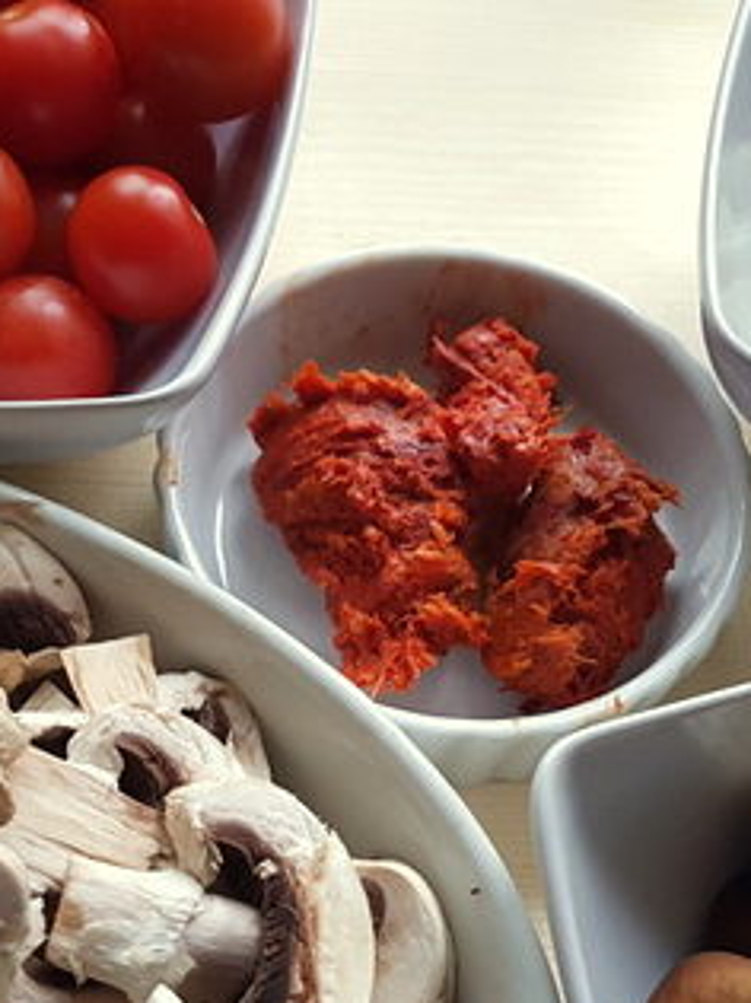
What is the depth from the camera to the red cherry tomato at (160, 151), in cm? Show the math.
Edges: (113, 127), (217, 174)
Actual size across the view ~ 2.2 cm
Size in the image = sqrt((217 - 113)**2 + (174 - 127)**2) = 114 px
Focal length ~ 2100 px
Depth = focal length * actual size / size in the image = 2100 * 2.2 / 114 = 40.5 cm
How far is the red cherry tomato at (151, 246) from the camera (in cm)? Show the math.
Edges: (140, 166), (140, 325)
Actual size across the view ~ 2.9 cm
Size in the image = 325 - 166 = 159 px
Depth = focal length * actual size / size in the image = 2100 * 2.9 / 159 = 38.3 cm
